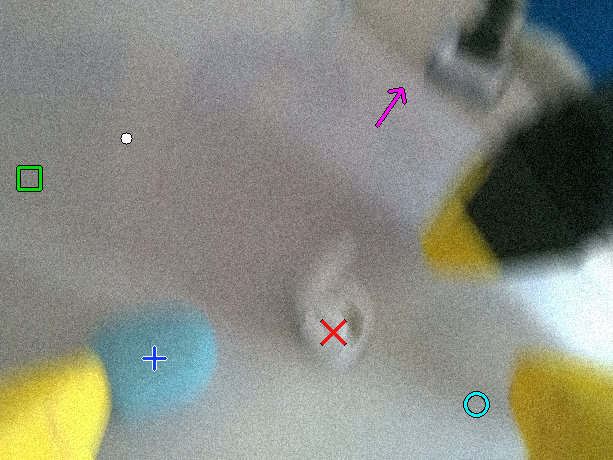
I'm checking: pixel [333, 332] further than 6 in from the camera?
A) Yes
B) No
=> A
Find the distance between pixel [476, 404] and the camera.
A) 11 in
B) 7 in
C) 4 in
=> A
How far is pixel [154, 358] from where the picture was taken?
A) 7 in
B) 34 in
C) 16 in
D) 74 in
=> A
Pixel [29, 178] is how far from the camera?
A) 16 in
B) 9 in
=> B
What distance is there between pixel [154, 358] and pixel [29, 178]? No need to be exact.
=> 6 in
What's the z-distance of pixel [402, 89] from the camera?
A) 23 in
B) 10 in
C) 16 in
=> A
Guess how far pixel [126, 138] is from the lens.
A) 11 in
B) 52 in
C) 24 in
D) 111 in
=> A
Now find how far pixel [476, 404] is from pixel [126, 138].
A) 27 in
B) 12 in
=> B
